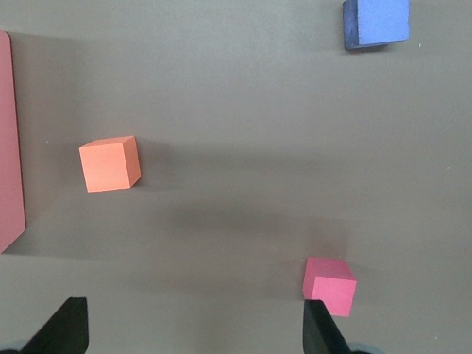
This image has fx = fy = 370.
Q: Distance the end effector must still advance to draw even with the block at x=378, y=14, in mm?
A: 282
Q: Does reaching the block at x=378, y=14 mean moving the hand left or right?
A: right
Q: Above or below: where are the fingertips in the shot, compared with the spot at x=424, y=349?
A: above
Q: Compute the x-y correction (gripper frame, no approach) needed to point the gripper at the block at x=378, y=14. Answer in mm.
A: right 195; up 220
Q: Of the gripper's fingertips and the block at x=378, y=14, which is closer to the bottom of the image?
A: the gripper's fingertips
